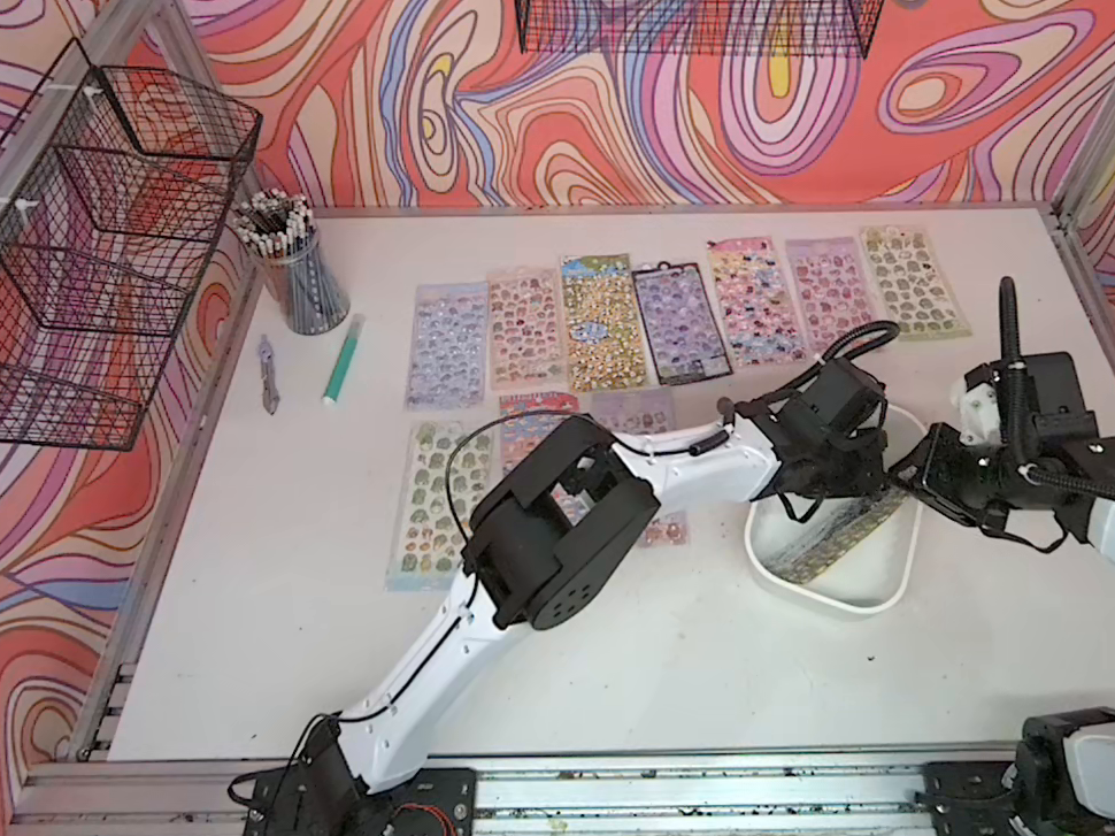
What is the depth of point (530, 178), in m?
1.220
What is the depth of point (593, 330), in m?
1.091
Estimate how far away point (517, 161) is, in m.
1.201
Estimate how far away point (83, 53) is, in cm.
81.0
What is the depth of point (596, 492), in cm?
61.3
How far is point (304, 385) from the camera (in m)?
1.038
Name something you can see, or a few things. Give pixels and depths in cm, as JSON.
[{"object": "blue grey pen", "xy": [266, 353], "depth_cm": 105.4}, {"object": "mesh pen cup with pens", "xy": [279, 232], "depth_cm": 95.6}]
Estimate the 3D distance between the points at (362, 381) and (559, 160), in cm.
40.8
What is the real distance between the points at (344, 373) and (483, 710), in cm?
42.5
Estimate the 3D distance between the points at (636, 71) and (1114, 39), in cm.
60.5
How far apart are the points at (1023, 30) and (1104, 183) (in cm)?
28.8
